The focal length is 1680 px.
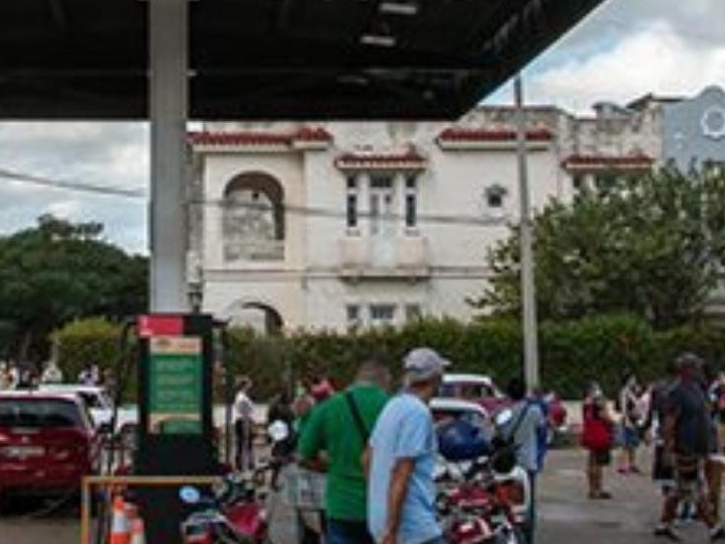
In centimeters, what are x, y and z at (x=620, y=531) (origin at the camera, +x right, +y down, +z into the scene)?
(272, 276, 1867)

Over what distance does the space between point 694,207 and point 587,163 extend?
5253 mm

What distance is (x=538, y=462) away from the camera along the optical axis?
16257 mm

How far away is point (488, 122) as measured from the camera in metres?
49.6

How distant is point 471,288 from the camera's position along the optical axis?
48937mm

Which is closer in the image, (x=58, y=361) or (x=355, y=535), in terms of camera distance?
(x=355, y=535)

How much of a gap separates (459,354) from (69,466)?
23694mm

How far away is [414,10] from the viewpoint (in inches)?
661

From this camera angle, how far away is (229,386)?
73.0 feet

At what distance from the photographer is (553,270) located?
4499cm

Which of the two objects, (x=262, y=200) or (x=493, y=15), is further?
(x=262, y=200)

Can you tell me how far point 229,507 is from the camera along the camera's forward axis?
10627 millimetres

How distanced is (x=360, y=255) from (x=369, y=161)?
267cm

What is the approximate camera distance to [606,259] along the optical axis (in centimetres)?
4485

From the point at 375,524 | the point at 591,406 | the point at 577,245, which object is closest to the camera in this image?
the point at 375,524

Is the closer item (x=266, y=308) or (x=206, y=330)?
(x=206, y=330)

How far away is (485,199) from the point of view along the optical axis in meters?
49.0

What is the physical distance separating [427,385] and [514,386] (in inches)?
305

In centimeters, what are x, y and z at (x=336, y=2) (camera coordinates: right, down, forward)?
(-26, -273, 1709)

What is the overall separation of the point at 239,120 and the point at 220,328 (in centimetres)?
984

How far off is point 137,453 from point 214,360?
4.21 feet

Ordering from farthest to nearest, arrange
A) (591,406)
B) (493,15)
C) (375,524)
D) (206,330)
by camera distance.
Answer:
(591,406) > (493,15) > (206,330) > (375,524)

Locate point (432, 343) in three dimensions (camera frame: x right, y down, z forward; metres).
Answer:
(1.73, 1.79, 43.39)
